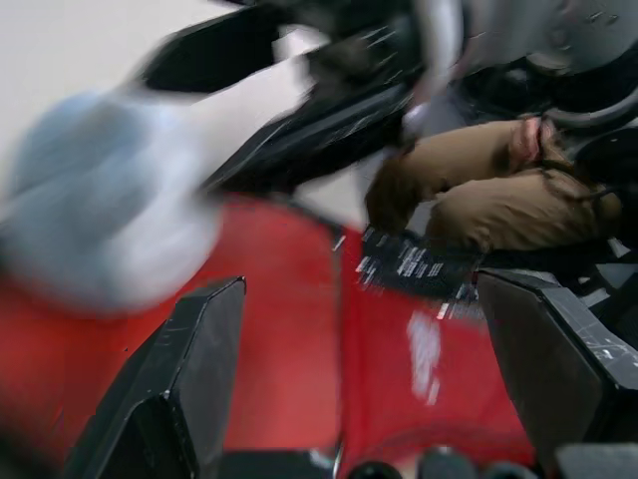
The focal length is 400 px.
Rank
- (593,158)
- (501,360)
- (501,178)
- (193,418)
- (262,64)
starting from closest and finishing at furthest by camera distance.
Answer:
(193,418) < (501,360) < (262,64) < (593,158) < (501,178)

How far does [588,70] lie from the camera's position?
208mm

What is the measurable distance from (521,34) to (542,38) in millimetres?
15

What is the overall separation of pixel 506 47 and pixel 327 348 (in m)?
0.16

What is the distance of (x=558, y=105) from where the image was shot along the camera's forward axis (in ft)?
0.84

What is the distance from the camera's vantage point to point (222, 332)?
0.272 ft

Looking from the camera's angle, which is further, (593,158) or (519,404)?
(593,158)

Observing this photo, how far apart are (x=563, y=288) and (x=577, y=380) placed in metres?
0.02

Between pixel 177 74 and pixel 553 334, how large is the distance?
162 mm

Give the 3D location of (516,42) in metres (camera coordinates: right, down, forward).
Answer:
(0.085, -0.086, 0.168)

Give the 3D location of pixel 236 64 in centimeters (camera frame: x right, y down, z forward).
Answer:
(-3.6, -7.7, 17.2)

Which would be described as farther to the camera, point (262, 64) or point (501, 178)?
point (501, 178)

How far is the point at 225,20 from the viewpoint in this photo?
158 mm

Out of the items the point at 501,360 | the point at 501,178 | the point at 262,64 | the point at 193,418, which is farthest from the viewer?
the point at 501,178

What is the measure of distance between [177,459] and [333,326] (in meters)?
0.14

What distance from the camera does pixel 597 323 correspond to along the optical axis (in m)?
0.07

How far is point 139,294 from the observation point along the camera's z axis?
143mm

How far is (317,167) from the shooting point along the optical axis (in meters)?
0.12

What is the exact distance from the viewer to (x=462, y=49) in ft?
0.49

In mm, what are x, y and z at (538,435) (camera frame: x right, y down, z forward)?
(41, 37, 73)

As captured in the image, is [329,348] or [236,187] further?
[329,348]

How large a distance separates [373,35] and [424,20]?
0.02 meters

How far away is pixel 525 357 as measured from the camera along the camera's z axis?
0.08 meters
